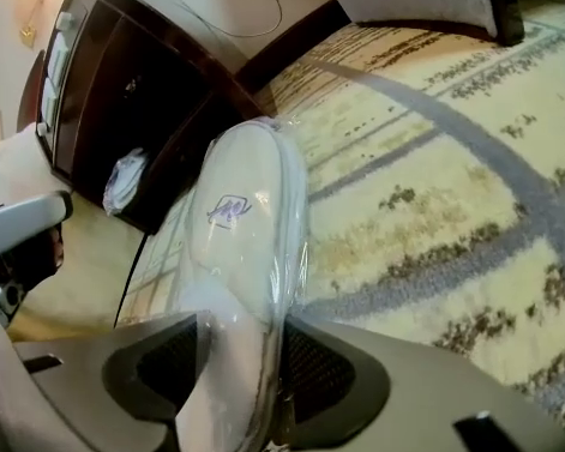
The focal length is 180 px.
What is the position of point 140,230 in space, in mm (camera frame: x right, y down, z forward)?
(-466, 19, 490)

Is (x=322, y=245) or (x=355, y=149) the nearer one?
(x=322, y=245)

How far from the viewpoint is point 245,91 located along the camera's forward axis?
0.235 metres

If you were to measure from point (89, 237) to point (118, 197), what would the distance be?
8.06 inches

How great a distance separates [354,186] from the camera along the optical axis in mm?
138

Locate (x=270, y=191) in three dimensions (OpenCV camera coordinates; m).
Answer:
(-0.008, -0.023, 0.120)

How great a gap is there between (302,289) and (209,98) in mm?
299

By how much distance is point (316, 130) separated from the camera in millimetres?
212

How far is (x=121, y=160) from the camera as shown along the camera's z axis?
1.139ft

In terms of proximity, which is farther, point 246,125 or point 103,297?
point 103,297

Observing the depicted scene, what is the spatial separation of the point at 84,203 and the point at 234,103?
0.536 m

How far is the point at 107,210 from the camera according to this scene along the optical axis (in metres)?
0.306

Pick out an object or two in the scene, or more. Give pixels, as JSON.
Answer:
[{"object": "wrapped slippers", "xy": [244, 247]}]

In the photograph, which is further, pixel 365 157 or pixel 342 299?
pixel 365 157

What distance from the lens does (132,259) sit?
444 millimetres

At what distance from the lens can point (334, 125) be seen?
195 mm

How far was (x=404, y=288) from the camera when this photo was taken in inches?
3.37

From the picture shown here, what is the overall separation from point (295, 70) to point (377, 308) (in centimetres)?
62.8
